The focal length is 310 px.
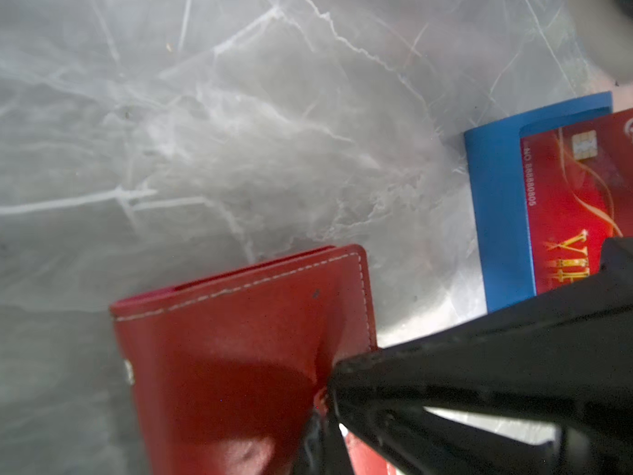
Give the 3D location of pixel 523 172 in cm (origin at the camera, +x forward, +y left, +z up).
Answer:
(14.6, -10.1, 2.9)

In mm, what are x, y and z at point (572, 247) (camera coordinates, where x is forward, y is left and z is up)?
(141, -124, -5)

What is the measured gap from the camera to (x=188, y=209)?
0.303 ft

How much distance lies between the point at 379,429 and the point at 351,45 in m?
0.126

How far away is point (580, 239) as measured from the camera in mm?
140

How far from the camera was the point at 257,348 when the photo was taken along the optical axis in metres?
0.085

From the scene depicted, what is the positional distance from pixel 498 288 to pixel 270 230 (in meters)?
0.126

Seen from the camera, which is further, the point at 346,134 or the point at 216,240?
the point at 346,134

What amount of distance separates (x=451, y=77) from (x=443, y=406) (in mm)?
142

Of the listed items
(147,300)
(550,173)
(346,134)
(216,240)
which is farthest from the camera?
(550,173)

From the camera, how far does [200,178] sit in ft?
0.310

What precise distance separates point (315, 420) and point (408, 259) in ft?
0.248

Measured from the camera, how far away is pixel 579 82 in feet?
0.719

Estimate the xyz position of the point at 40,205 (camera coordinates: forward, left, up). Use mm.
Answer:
(77, 66, 7)

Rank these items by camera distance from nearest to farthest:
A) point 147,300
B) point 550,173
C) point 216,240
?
point 147,300 → point 216,240 → point 550,173

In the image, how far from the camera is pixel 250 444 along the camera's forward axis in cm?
8.3

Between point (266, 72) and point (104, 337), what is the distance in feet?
0.290

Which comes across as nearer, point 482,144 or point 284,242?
point 284,242

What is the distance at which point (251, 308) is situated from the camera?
85mm

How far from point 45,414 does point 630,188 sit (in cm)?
22.0

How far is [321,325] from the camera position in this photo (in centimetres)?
9.7

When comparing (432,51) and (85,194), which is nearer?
(85,194)

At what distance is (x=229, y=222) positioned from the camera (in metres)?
0.098
